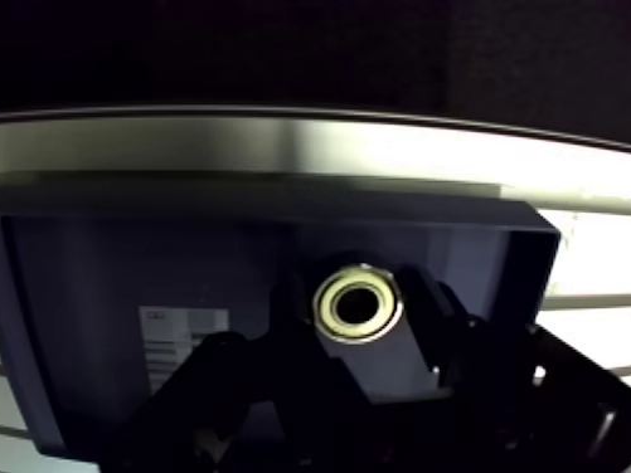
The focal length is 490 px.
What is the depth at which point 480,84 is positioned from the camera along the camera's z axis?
0.163 meters

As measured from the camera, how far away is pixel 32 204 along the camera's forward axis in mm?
137

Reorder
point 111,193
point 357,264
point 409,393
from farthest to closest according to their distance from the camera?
point 409,393 > point 357,264 > point 111,193

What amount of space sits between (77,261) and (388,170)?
12.3 centimetres

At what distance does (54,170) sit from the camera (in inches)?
6.38

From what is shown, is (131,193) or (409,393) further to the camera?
(409,393)

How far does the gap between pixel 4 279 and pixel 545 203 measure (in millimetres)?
212

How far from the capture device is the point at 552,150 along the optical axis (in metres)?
0.175

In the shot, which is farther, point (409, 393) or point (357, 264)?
point (409, 393)

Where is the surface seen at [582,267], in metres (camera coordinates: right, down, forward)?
(0.124, 0.014, 0.199)

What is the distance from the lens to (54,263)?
0.170m

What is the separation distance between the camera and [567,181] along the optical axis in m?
0.182

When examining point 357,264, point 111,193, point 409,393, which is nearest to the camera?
point 111,193

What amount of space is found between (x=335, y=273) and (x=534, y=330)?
7.4cm

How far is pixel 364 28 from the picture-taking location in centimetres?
15.2

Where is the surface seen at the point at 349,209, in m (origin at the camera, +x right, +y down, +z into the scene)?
(0.011, -0.009, 0.155)

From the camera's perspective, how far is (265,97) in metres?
0.160

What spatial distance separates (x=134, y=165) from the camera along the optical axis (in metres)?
0.164

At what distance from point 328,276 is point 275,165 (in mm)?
44

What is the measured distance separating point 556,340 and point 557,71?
10.2cm

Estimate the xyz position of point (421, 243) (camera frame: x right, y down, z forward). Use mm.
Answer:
(40, 3, 180)

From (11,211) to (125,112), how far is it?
53mm

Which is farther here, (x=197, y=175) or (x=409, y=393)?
(x=409, y=393)
